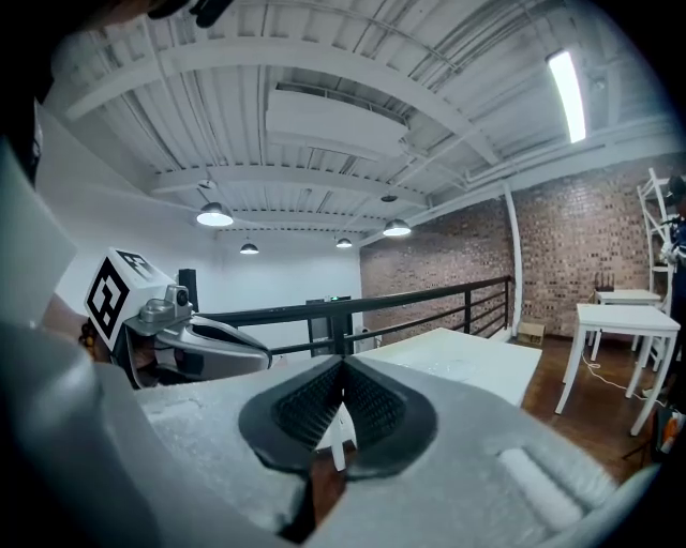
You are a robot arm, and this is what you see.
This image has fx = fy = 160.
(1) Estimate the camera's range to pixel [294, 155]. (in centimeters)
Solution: About 206.2cm
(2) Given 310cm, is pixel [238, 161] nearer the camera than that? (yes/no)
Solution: Yes
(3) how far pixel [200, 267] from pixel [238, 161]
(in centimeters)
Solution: About 385.2cm
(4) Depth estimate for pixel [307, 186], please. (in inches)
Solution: About 97.6in
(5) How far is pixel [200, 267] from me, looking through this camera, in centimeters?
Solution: About 403.7cm
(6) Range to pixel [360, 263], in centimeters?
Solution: About 690.7cm
